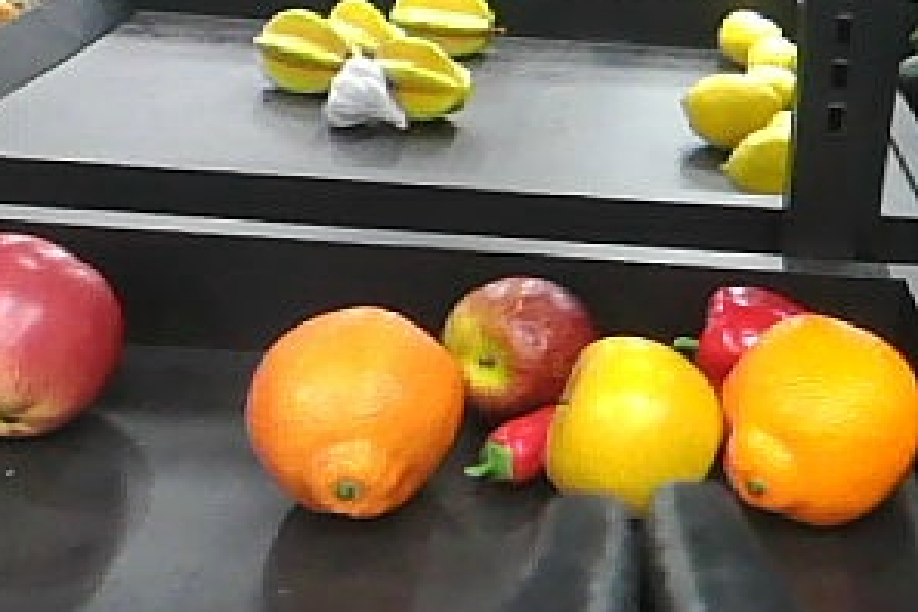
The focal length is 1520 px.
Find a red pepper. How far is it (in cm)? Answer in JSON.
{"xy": [749, 323], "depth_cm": 76.9}
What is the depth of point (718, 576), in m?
0.12
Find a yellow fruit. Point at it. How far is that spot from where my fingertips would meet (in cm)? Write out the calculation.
Where the fingertips would meet: pixel (639, 594), depth: about 12.0 cm
Yellow fruit: pixel (635, 415), depth: about 66.7 cm
Forward = object depth - fingertip depth = 66.7 - 12.0 = 54.7 cm
Right of the fingertips: about -0.1 cm
Down from the fingertips: about 5.9 cm
Distance = sqrt(forward^2 + right^2 + down^2) = sqrt(54.7^2 + (-0.1)^2 + 5.9^2) = 55.0 cm
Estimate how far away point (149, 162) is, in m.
0.93
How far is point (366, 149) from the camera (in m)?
1.21
